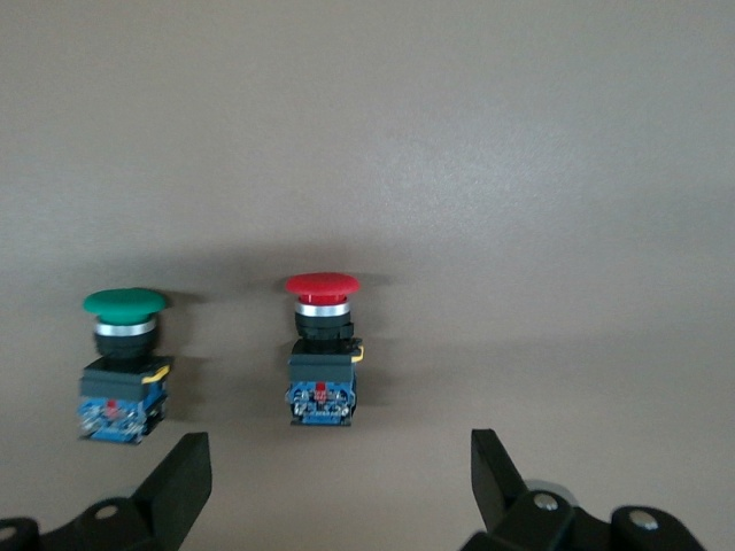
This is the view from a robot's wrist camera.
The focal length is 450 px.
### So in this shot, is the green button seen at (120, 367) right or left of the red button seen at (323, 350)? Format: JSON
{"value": "left"}

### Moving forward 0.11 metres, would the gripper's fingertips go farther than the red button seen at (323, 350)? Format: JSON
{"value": true}

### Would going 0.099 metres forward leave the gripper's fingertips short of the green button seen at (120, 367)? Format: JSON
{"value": false}

